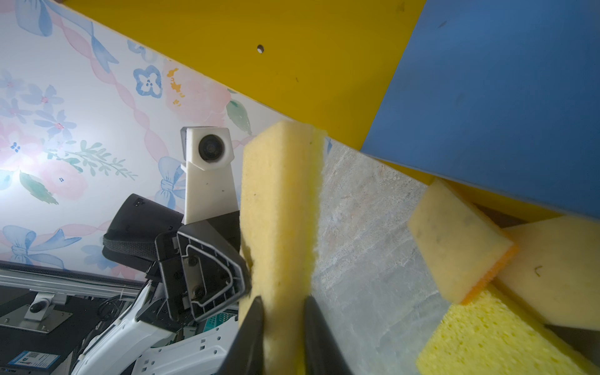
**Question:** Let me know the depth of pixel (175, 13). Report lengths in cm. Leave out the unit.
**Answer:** 15.2

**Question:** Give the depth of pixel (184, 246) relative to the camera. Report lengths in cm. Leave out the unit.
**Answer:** 14.8

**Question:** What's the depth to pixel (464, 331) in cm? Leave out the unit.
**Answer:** 19.4

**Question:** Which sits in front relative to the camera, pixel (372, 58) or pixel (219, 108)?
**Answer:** pixel (372, 58)

